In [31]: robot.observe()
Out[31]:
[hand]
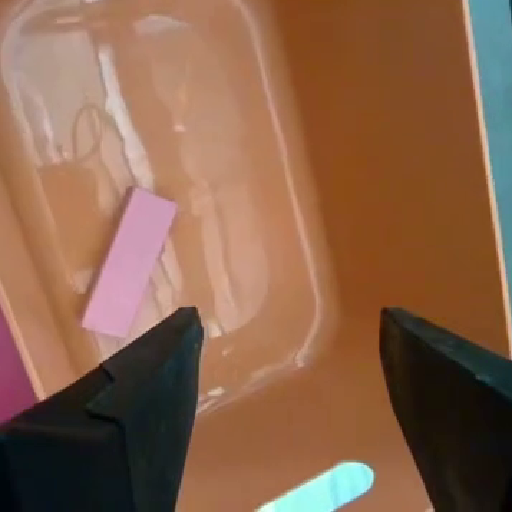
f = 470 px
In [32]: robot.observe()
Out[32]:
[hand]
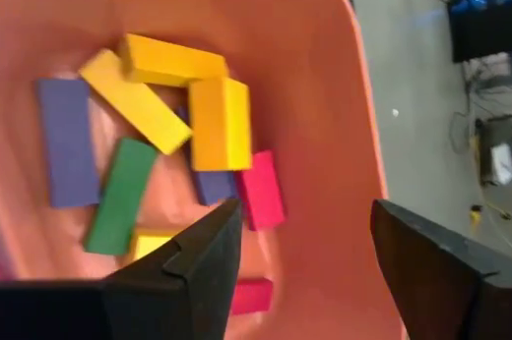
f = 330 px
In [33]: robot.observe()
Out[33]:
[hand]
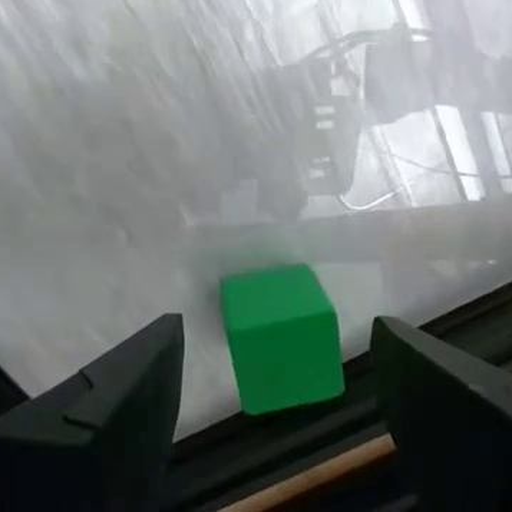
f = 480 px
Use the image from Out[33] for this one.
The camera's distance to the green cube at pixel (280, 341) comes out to 13.0 centimeters.
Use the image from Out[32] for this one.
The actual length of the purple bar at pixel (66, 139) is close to 7.6 centimeters.
